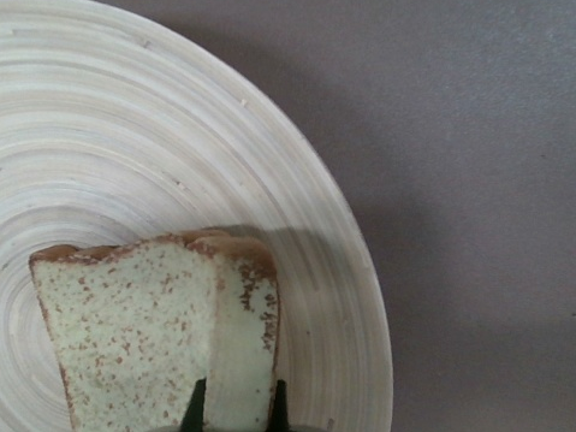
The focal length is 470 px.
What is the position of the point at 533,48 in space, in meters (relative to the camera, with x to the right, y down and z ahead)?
(0.093, -0.063, 0.182)

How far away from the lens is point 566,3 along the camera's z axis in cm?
17.8

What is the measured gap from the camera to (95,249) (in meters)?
0.195

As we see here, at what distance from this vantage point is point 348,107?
198 mm

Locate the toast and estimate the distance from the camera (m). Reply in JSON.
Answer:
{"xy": [130, 331], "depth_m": 0.173}

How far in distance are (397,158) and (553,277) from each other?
7.9 cm

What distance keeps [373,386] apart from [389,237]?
0.205 feet

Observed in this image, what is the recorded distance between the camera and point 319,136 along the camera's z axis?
20.1cm

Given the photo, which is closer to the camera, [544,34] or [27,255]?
[544,34]

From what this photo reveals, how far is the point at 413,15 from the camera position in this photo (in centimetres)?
18.9

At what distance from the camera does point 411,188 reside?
19.6 centimetres

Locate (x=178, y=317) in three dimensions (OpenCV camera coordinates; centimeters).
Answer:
(-4.0, 3.7, 16.5)

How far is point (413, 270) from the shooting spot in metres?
0.200

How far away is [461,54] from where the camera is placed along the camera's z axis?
18.7cm

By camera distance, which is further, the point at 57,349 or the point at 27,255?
the point at 27,255

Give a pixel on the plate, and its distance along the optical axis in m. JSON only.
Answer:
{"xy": [29, 114], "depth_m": 0.195}

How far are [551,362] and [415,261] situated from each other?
0.226ft

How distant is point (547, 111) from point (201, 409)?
6.54 inches

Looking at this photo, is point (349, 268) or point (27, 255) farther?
point (27, 255)
